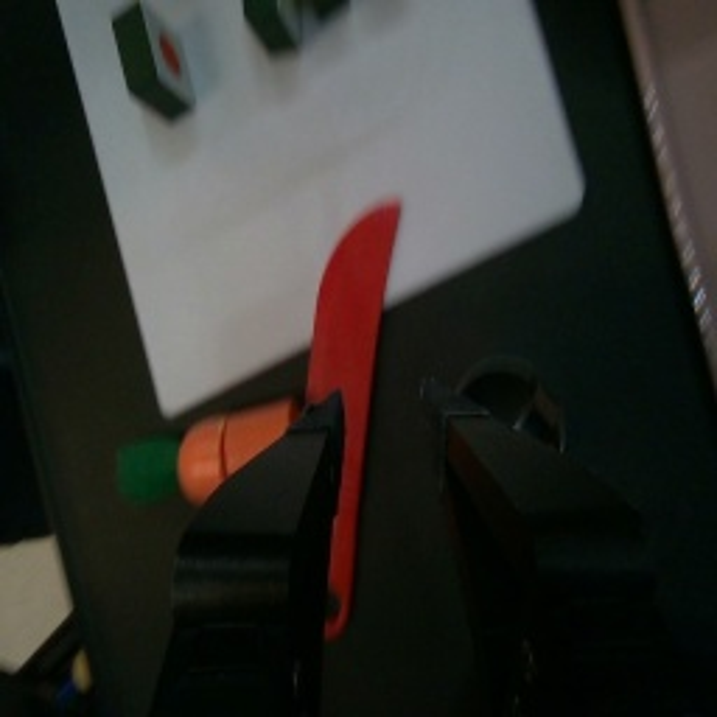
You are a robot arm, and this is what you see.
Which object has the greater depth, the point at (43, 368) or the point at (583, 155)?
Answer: the point at (43, 368)
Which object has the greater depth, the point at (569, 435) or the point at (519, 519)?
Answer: the point at (569, 435)
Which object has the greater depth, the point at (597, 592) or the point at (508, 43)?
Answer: the point at (508, 43)
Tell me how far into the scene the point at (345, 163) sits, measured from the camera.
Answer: 25.4 cm
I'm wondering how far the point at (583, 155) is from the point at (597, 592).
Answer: 20.5 cm
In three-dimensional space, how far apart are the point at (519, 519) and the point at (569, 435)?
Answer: 17.7 cm
